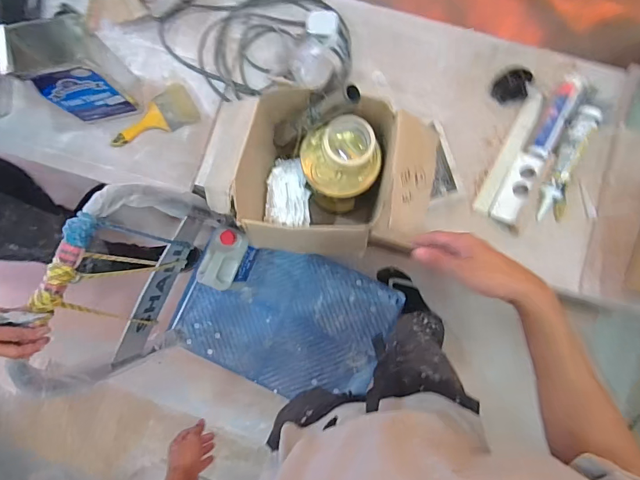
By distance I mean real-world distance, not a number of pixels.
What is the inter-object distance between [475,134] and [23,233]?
110.7 centimetres

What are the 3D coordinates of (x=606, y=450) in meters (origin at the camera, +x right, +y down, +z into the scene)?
(0.303, 0.222, 0.392)

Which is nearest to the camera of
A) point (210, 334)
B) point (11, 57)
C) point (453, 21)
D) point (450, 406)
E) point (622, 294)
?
point (450, 406)

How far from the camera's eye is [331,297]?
4.292 feet

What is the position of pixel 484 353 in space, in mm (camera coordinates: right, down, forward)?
(609, 419, 1394)

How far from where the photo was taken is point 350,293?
4.286ft

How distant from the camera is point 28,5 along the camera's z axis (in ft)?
3.209

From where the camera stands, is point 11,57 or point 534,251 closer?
point 11,57

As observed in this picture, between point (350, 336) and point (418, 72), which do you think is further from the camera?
point (350, 336)

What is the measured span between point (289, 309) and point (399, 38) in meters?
0.876

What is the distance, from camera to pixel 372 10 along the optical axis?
1016 mm

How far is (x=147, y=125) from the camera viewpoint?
99.3cm

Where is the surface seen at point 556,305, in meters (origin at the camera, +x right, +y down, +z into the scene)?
(0.263, 0.073, 0.415)

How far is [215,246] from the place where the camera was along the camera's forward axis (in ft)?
3.600

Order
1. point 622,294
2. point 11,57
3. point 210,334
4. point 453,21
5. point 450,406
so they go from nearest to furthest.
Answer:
1. point 450,406
2. point 11,57
3. point 622,294
4. point 453,21
5. point 210,334

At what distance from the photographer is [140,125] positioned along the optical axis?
39.25 inches

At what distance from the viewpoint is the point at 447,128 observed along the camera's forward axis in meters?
0.970

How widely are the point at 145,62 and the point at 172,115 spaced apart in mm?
157

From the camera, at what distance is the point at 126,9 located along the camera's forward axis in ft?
3.145

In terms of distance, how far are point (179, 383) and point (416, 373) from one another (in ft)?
3.744

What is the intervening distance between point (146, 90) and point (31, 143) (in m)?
0.332

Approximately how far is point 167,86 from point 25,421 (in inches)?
52.98

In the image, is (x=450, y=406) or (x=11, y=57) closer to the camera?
(x=450, y=406)
